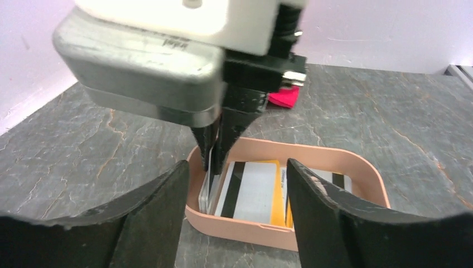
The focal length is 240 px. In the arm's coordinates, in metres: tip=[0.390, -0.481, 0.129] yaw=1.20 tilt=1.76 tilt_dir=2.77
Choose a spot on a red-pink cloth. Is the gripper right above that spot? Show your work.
Red-pink cloth: pixel (283, 99)
Where the gripper would land: (242, 227)
Offset right in the picture ≈ 0.063 m
Offset up in the picture ≈ 0.214 m
Picture right, in the arm's axes = (cos(yaw), sin(yaw)) = (cos(1.20), sin(1.20)) = (0.362, 0.932)
Picture up, in the arm's axes = (-sin(yaw), cos(yaw)) = (-0.932, 0.362)
Move = offset right × picture right + offset up × picture up = 0.063 × (0.362, 0.932) + 0.214 × (-0.932, 0.362) = (-0.177, 0.136) m
New position = tip + move = (0.390, -0.481) + (-0.177, 0.136) = (0.213, -0.345) m
Distance to move = √((-0.177)² + 0.136²) = 0.223 m
Lined up (within 0.02 m)? 0.223 ≥ 0.02, so no
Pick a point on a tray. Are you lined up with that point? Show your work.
Tray: pixel (334, 160)
Where the gripper would land: (242, 227)
Offset right in the picture ≈ 0.100 m
Offset up in the picture ≈ 0.081 m
Picture right, in the arm's axes = (cos(yaw), sin(yaw)) = (cos(1.20), sin(1.20)) = (0.362, 0.932)
Picture up, in the arm's axes = (-sin(yaw), cos(yaw)) = (-0.932, 0.362)
Move = offset right × picture right + offset up × picture up = 0.100 × (0.362, 0.932) + 0.081 × (-0.932, 0.362) = (-0.039, 0.123) m
New position = tip + move = (0.390, -0.481) + (-0.039, 0.123) = (0.351, -0.358) m
Distance to move = √((-0.039)² + 0.123²) = 0.129 m
Lined up (within 0.02 m)? 0.129 ≥ 0.02, so no
